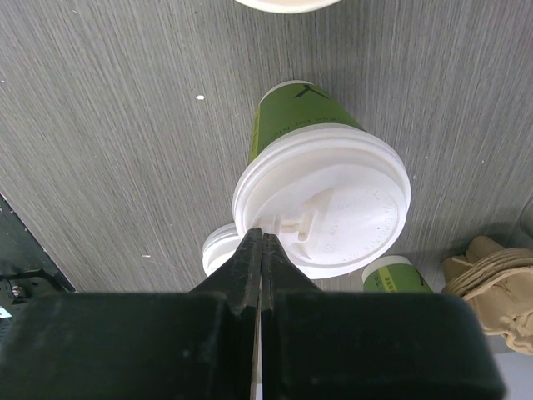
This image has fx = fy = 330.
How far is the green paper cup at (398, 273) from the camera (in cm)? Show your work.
Actual size ~ 6.0 cm
Opposite edges: (363, 273), (420, 274)
Size in pixels = sqrt((420 - 363)**2 + (274 - 273)**2) = 57 px
Distance from the camera = focal length * actual size / size in pixels = 330 * 6.0 / 57 = 34.7 cm
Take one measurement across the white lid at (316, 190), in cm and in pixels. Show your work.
Actual size ~ 8.1 cm
Opposite edges: (259, 155), (395, 239)
Size in pixels = sqrt((395 - 259)**2 + (239 - 155)**2) = 160 px
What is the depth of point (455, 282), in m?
0.341
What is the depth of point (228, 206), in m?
0.311
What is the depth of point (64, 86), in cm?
23.0
